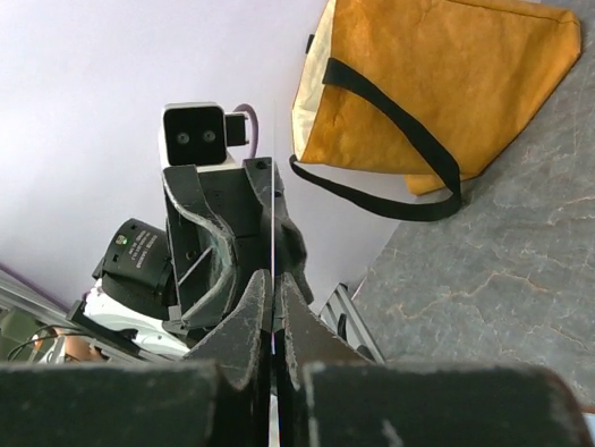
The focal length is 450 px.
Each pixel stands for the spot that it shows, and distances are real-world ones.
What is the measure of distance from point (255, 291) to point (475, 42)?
1.761 ft

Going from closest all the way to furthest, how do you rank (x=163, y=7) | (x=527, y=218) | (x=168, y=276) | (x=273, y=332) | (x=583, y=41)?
(x=273, y=332) < (x=168, y=276) < (x=527, y=218) < (x=583, y=41) < (x=163, y=7)

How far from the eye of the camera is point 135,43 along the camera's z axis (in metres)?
0.698

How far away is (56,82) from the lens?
2.301ft

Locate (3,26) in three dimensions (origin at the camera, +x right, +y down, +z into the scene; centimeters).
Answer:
(-45.5, -30.5, 66.8)

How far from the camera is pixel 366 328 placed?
66.9 centimetres

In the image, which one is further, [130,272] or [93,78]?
[93,78]

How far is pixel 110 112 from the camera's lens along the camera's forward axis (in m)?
0.723

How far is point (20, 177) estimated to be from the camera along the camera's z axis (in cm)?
73.9

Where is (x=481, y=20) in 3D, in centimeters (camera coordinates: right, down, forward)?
(22.1, -24.4, 54.5)

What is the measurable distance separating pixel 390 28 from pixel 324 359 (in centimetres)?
53.6

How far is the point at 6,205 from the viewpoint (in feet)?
2.462

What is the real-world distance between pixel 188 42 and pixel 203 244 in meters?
0.560

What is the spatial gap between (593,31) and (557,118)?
0.122 m

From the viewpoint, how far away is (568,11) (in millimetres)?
559

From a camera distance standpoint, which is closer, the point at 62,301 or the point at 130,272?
the point at 130,272

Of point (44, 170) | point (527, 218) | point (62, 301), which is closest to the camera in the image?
point (527, 218)

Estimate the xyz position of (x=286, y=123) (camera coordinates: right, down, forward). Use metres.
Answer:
(-0.020, -0.170, 0.756)

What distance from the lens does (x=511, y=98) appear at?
555 millimetres

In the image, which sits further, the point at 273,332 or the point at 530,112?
the point at 530,112

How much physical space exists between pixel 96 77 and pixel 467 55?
555 mm

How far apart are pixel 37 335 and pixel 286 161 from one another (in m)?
0.529

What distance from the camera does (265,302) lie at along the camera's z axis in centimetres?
11.4
